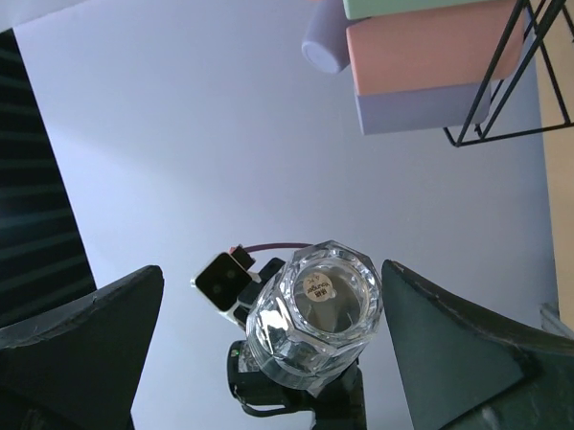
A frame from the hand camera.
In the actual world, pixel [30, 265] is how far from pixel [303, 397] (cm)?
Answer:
211.5 cm
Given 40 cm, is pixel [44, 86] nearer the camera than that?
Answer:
nope
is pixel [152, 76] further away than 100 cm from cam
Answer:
nope
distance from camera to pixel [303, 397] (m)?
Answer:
0.370 m
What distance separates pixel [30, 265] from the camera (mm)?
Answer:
1973 mm
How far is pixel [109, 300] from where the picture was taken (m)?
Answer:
0.105 m
